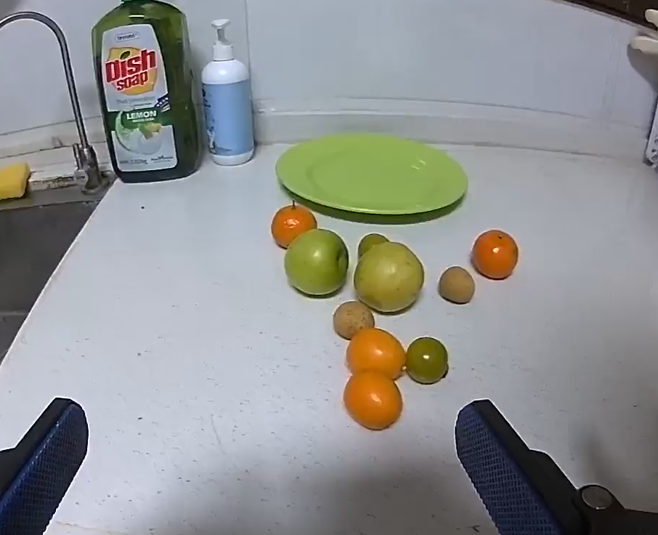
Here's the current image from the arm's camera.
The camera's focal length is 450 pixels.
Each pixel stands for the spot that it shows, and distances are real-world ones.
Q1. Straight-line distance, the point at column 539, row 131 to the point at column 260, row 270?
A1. roughly 536 mm

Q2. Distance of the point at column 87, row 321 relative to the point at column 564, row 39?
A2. roughly 746 mm

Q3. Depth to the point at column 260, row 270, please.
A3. roughly 375 mm

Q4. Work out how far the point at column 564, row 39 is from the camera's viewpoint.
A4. roughly 571 mm

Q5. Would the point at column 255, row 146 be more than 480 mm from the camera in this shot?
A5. yep

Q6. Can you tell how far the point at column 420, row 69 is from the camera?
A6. roughly 595 mm

